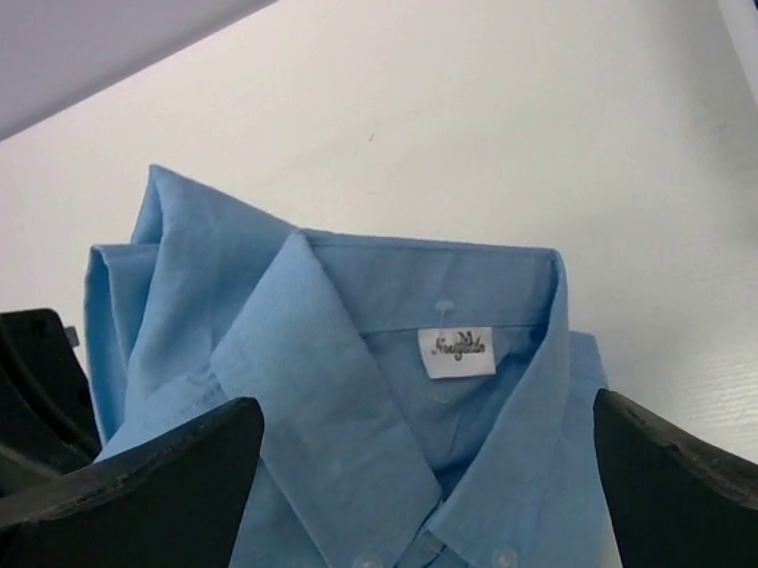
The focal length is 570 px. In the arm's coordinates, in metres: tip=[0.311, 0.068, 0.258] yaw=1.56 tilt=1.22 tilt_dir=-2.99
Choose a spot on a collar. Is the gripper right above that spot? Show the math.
Collar: pixel (329, 403)
Going straight down, the gripper lands at: (595, 469)
Gap right in the picture ~ -0.035 m
Gap up in the picture ~ 0.006 m
Picture right, in the arm's axes = (cos(yaw), sin(yaw)) = (cos(1.56), sin(1.56)) = (0.011, 1.000)
Picture up, in the arm's axes = (-sin(yaw), cos(yaw)) = (-1.000, 0.011)
Move = gap right * picture right + gap up * picture up = -0.035 * (0.011, 1.000) + 0.006 * (-1.000, 0.011) = (-0.006, -0.035) m
Target = tip + move = (0.311, 0.068) + (-0.006, -0.035) = (0.305, 0.033) m
Distance to move = sqrt((-0.006)**2 + (-0.035)**2) = 0.036 m
Lined up (within 0.02 m)? 0.036 >= 0.02, so no
